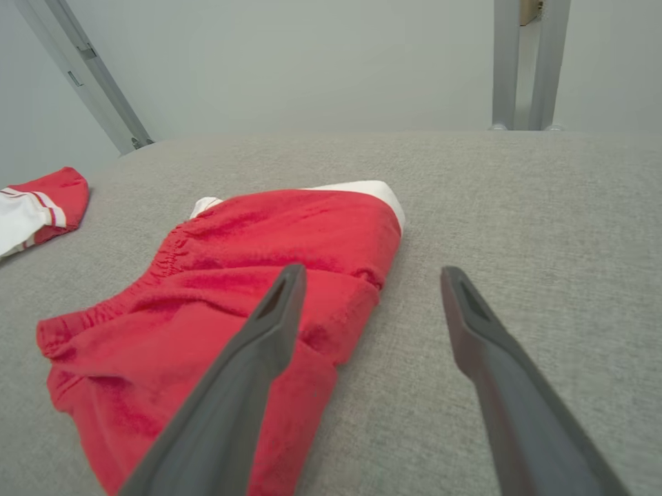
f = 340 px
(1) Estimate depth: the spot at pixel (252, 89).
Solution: 75.5 cm.
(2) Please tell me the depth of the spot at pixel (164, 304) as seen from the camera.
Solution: 16.8 cm.
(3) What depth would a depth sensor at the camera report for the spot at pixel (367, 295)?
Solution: 15.5 cm.
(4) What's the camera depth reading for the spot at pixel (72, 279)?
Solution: 29.3 cm.
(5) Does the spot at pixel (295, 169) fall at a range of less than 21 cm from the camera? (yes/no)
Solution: No.
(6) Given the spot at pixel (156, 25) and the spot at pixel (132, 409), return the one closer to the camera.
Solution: The spot at pixel (132, 409).
